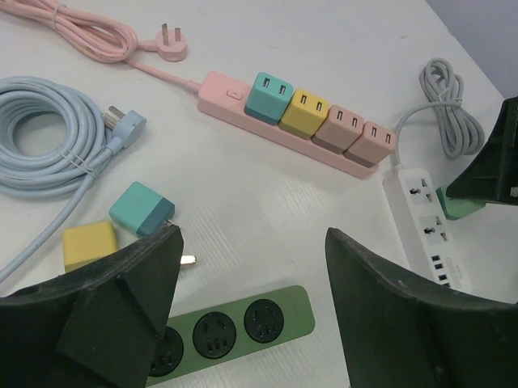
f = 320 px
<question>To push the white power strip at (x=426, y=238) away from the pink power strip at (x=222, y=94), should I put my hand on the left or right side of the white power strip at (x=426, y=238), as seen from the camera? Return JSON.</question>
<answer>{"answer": "left"}</answer>
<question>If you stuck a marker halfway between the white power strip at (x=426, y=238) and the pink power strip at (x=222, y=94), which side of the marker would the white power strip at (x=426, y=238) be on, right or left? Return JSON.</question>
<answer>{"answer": "right"}</answer>
